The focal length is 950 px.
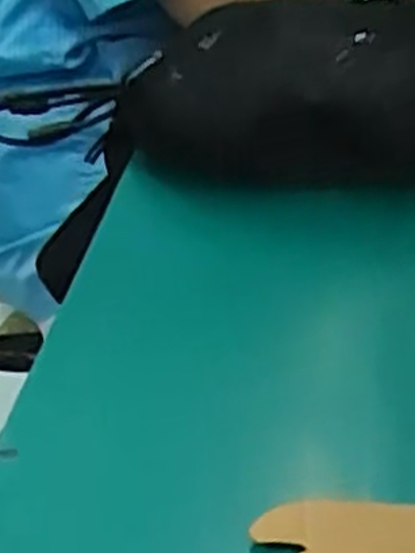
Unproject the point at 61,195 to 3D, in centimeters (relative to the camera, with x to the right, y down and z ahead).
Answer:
(-12.3, -6.7, 82.7)

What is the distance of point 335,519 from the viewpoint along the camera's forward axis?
0.344 meters

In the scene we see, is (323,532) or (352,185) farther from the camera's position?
(352,185)

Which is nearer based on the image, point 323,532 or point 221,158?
point 323,532

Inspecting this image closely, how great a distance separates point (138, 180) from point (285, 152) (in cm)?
9.0

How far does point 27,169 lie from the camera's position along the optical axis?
0.844 meters

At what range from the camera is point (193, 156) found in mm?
596

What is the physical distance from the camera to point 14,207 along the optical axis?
85.6 centimetres

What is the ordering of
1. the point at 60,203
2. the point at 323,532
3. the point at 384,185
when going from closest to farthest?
1. the point at 323,532
2. the point at 384,185
3. the point at 60,203

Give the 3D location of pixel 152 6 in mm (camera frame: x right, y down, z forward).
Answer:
(-41, -205, 758)

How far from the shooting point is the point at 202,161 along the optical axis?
58.9 centimetres

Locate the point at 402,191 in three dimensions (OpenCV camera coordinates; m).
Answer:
(0.114, -0.049, 0.557)

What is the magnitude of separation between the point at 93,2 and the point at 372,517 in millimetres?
517

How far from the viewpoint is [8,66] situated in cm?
80.4

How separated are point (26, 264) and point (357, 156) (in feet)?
1.294

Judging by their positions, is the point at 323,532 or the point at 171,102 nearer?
the point at 323,532

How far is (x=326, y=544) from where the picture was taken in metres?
0.339

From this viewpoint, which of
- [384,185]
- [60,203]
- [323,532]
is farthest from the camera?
[60,203]

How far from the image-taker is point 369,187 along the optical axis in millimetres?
562

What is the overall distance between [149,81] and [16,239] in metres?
0.295

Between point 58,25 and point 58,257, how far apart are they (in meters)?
0.216

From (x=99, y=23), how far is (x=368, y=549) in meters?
0.547

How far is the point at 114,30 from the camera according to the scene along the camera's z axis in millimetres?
786
